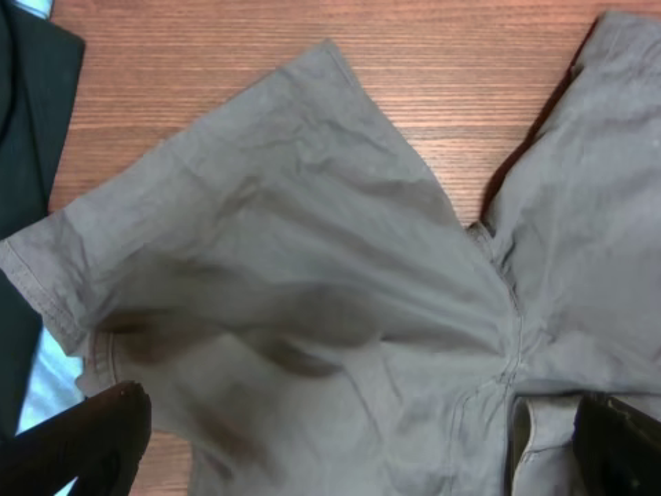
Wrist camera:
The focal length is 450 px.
### The spot at column 218, row 139 — depth?
around 13.3 in

### The spot at column 499, row 177 — depth?
around 13.8 in

### Guess how far the spot at column 508, row 336 is from the lens.
around 13.1 in

### Distance of the spot at column 434, row 146 from the lens?
around 13.6 in

### Range to the spot at column 376, row 241?
around 13.6 in

